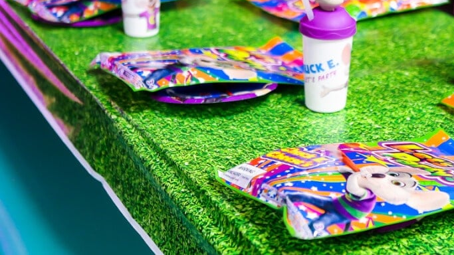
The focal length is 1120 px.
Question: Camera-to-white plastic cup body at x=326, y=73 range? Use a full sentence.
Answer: The distance between the camera and the white plastic cup body at x=326, y=73 comes out to 1.85 metres.

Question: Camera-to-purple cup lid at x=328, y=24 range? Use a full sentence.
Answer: The distance between the camera and the purple cup lid at x=328, y=24 comes out to 1.81 metres.

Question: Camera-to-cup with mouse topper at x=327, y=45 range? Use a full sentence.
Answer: The distance between the camera and the cup with mouse topper at x=327, y=45 comes out to 1.82 metres.

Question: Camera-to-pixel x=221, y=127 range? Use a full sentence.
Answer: The distance between the camera and pixel x=221, y=127 comes out to 1.85 metres.

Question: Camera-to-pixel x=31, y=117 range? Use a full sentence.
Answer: The distance between the camera and pixel x=31, y=117 comes out to 2.33 metres.

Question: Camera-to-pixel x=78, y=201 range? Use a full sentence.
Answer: The distance between the camera and pixel x=78, y=201 comes out to 2.01 metres.

